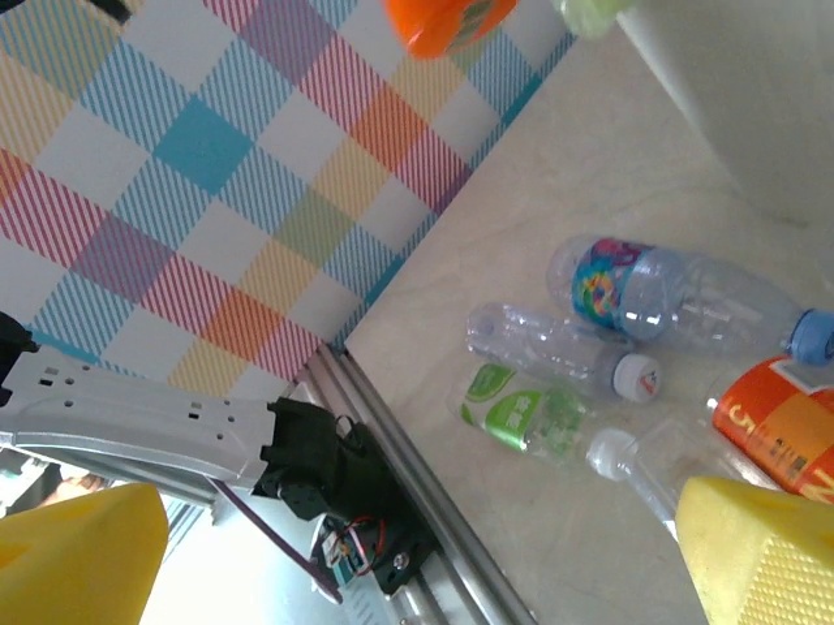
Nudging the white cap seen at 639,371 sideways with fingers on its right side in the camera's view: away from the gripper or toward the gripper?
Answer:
Toward the gripper.
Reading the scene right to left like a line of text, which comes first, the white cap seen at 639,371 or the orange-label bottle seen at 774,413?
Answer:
The orange-label bottle.
